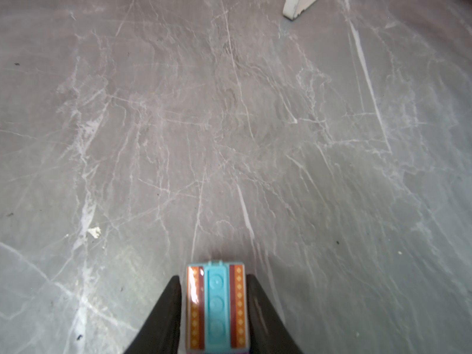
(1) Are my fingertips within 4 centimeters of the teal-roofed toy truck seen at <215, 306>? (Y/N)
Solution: Y.
